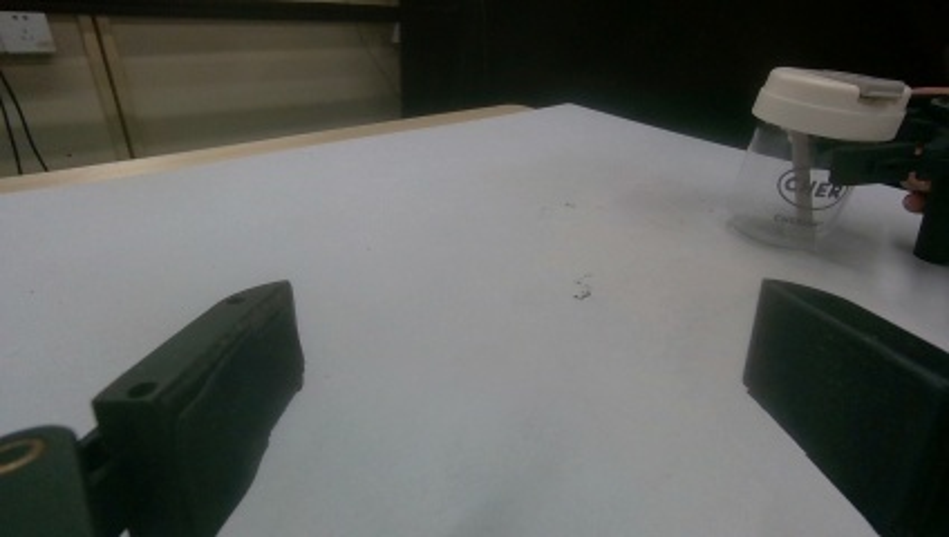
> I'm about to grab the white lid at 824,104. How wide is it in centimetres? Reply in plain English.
About 4 cm, judging by the image.
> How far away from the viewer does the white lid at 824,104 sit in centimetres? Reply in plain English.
That's 31 cm.
